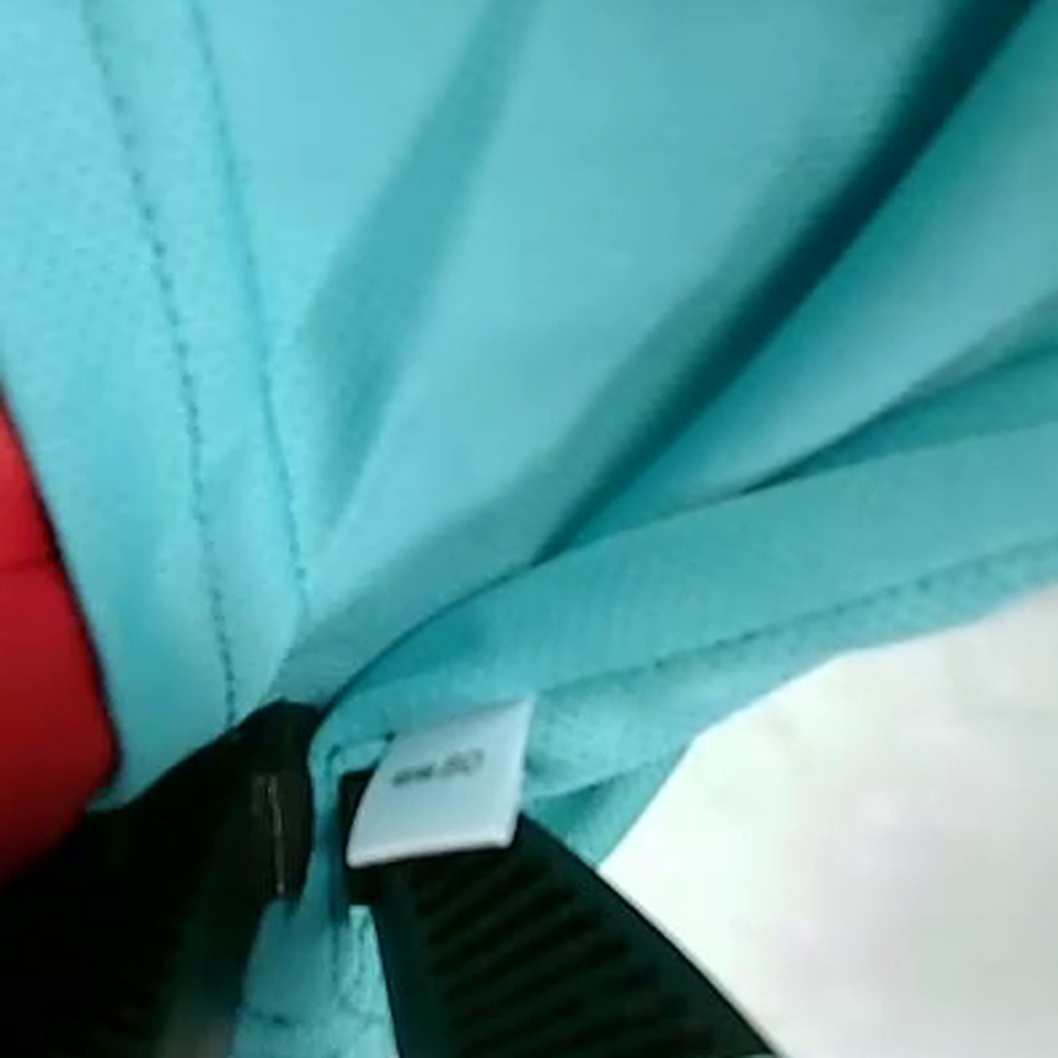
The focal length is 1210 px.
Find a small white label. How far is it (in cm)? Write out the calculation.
Position in the image: (443, 780)
Edge pixels: (360, 798), (524, 772)
Size in the image = sqrt((524 - 360)^2 + (798 - 772)^2) = 166 px
Physical size ≈ 1.6 cm
Distance = focal length * physical size / size in the image = 1210 * 1.6 / 166 = 11.7 cm
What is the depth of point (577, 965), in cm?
8.9
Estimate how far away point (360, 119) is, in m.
0.103
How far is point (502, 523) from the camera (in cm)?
12.0
